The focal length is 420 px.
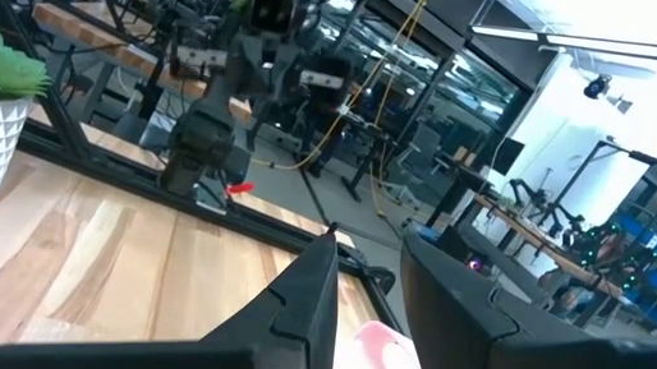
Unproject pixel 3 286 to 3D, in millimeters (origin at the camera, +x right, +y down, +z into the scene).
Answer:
(-285, 90, 370)

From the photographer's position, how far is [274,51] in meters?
0.419

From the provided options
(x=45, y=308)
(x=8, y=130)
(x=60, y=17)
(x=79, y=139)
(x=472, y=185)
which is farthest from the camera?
(x=472, y=185)

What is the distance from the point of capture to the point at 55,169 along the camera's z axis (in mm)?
575

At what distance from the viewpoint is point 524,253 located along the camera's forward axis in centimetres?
358.3

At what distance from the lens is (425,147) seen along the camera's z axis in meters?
5.013

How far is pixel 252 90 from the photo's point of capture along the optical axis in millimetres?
409

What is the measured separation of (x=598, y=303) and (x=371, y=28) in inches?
135.57

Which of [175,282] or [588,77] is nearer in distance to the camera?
[175,282]

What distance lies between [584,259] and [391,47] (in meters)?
2.918

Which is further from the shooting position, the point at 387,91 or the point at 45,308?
the point at 387,91

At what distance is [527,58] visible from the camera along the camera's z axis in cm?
489.9

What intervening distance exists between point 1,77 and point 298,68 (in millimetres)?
279

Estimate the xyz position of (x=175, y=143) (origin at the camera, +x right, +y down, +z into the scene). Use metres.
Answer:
(-0.226, -0.061, 0.621)

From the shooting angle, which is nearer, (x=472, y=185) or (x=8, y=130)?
(x=8, y=130)

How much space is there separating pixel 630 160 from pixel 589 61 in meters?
1.319

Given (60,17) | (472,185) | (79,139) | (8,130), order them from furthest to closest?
(472,185), (60,17), (79,139), (8,130)

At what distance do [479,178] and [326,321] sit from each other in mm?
4340

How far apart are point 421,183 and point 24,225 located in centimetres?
483.5

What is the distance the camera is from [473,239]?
3683 mm

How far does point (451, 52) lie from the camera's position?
480.0 centimetres

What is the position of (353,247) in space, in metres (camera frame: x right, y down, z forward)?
(0.051, 0.127, 0.845)

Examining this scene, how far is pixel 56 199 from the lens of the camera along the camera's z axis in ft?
1.697
